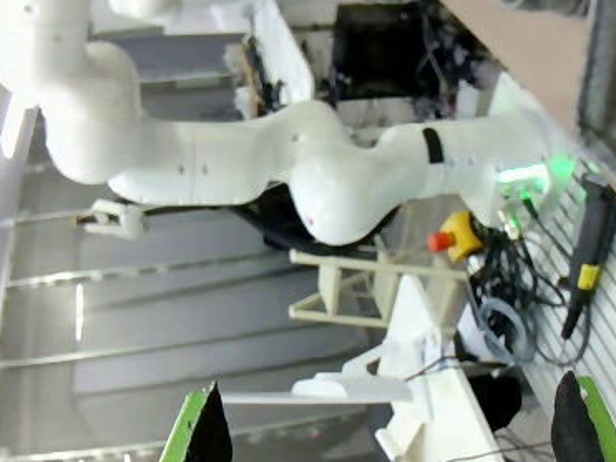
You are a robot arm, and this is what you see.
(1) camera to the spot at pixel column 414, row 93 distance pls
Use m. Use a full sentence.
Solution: In this image, the depth of the spot at pixel column 414, row 93 is roughly 2.889 meters.
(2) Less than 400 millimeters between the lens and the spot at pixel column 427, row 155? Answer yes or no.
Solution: No.
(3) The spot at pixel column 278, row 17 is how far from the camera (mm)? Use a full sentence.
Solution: From the lens, the spot at pixel column 278, row 17 is about 2470 millimeters away.
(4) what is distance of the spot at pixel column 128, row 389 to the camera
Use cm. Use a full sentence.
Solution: The spot at pixel column 128, row 389 is at a depth of 292.7 centimeters.
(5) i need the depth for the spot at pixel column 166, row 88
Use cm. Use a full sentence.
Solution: Along the camera's viewing axis, the spot at pixel column 166, row 88 is 550.2 centimeters out.
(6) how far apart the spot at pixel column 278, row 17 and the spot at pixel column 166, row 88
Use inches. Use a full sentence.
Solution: As the crow flies, the spot at pixel column 278, row 17 to the spot at pixel column 166, row 88 is 129.5 inches.
